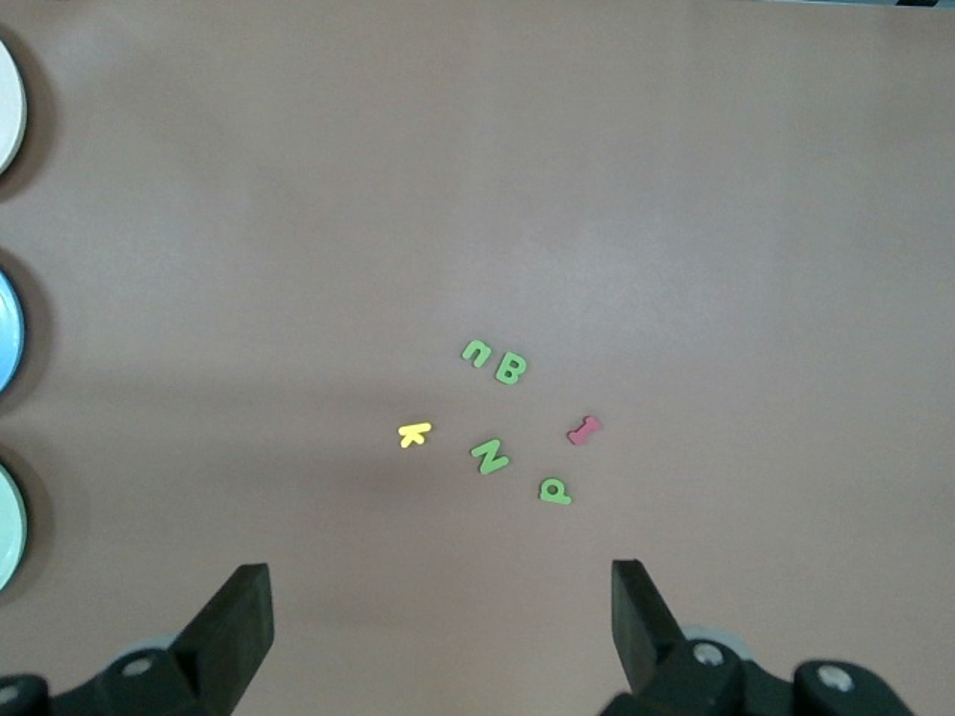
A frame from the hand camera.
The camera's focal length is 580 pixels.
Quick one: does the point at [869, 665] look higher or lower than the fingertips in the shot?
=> Lower.
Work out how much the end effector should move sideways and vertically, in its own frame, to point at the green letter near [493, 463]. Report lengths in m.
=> 0.028 m right and 0.099 m down.
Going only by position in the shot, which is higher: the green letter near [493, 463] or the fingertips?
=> The green letter near [493, 463].
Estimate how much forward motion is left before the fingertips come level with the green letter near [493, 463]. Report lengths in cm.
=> 43.3 cm.
